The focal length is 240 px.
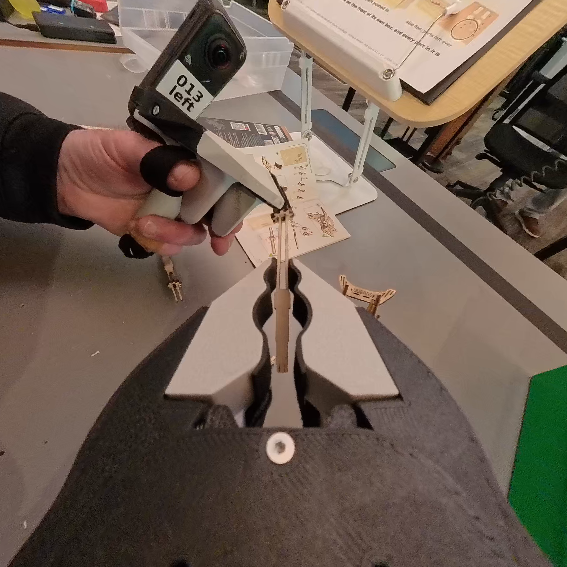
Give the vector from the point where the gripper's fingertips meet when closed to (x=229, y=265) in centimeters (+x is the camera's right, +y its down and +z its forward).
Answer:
(-6.6, -0.6, 13.4)

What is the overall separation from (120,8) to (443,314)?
77.2 centimetres

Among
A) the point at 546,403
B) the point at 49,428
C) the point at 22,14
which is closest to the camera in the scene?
the point at 49,428

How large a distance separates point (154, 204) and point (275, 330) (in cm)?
16.2

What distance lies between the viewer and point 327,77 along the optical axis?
281.6 centimetres

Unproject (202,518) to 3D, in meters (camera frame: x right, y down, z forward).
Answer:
(-0.014, 0.040, 0.040)

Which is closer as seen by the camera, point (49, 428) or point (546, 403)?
point (49, 428)

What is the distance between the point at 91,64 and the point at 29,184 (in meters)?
0.476

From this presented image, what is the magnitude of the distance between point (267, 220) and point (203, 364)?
0.291 meters

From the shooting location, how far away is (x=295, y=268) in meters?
0.120

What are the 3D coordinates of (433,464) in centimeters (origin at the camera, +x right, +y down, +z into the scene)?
(3.0, 3.6, 4.7)

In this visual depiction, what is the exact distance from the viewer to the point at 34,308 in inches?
8.35

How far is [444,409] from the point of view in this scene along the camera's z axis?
0.060 meters

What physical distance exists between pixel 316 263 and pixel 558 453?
0.286 m

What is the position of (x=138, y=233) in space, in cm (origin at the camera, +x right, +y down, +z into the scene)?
(-11.8, -4.1, 19.5)

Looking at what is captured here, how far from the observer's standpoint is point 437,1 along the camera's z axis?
0.249 meters

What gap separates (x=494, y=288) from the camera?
1.243 feet

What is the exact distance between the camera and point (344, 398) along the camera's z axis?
6.4cm

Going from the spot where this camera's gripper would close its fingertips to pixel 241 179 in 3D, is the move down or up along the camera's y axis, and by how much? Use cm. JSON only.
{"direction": "up", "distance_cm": 4.7}

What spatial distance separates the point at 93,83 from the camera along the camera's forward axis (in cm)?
42.7

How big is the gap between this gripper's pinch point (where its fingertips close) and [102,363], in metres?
0.181

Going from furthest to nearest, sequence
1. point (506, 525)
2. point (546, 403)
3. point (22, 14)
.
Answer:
point (22, 14) > point (546, 403) > point (506, 525)

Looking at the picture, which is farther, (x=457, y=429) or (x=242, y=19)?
(x=242, y=19)

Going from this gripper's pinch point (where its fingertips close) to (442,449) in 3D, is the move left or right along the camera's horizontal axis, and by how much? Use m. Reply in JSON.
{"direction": "right", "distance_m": 0.035}

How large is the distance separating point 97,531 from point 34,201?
252 millimetres

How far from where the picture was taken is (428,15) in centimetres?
25.1

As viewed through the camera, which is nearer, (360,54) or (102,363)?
(102,363)
